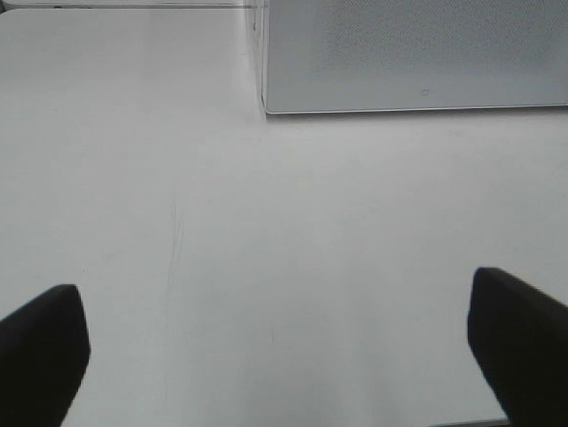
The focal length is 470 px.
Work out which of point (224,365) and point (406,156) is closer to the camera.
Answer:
point (224,365)
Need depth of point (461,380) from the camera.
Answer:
About 36.3 centimetres from the camera.
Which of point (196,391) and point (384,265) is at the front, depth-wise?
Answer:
Point (196,391) is closest.
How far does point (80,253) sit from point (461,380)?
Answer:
About 32.5 centimetres, straight-line.
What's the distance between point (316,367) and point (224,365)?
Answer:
Close to 6.9 centimetres.
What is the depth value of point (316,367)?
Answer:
About 36.4 centimetres from the camera.
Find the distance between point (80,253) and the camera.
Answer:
That's 41.6 centimetres.
